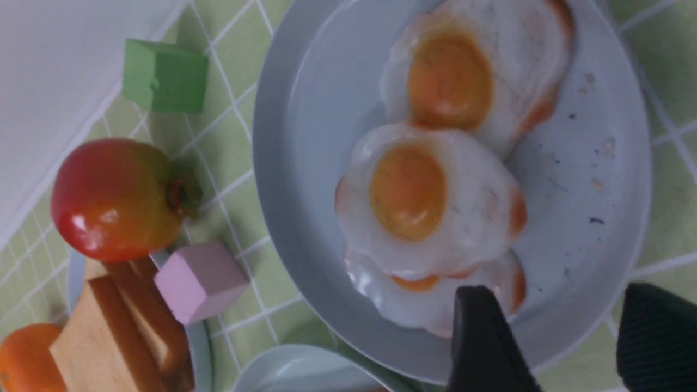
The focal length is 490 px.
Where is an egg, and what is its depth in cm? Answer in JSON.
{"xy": [480, 59], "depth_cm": 19.4}
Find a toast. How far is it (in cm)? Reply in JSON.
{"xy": [105, 362], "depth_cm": 34.1}
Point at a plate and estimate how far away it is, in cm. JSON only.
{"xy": [579, 162], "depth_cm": 18.2}
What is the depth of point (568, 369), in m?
0.20
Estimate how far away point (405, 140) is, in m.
0.21
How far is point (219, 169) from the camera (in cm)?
31.7
